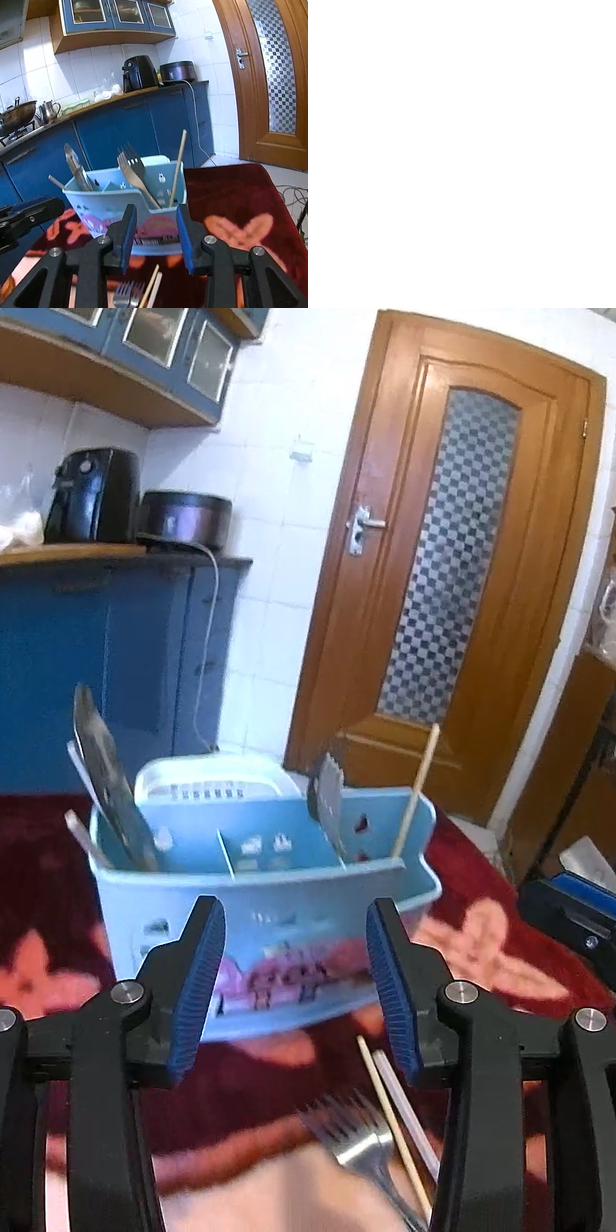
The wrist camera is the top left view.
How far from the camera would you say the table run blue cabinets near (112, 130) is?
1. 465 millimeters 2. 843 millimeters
2

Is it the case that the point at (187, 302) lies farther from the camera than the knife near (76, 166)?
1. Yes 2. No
2

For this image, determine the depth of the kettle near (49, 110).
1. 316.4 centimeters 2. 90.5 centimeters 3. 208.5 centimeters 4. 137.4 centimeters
2

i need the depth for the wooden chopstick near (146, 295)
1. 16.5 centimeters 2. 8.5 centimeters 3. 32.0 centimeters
1

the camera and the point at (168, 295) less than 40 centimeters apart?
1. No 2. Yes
2

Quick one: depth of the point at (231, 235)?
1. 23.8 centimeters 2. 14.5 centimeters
1

